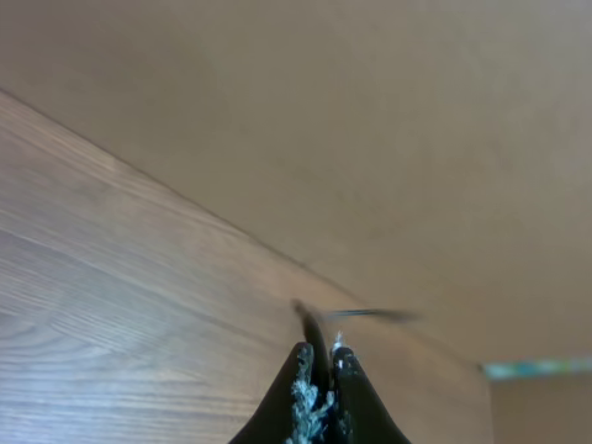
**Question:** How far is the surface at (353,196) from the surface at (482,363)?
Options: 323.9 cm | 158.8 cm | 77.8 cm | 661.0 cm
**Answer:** 77.8 cm

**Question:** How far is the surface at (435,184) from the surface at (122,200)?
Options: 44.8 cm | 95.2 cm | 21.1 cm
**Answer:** 44.8 cm

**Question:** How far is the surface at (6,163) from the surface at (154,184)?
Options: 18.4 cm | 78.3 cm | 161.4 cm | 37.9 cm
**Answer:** 18.4 cm

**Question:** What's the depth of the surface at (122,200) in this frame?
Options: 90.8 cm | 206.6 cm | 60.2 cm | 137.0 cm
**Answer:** 60.2 cm

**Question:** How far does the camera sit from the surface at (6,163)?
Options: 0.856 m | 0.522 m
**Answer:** 0.522 m

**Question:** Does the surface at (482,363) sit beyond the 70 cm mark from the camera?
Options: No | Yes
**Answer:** Yes

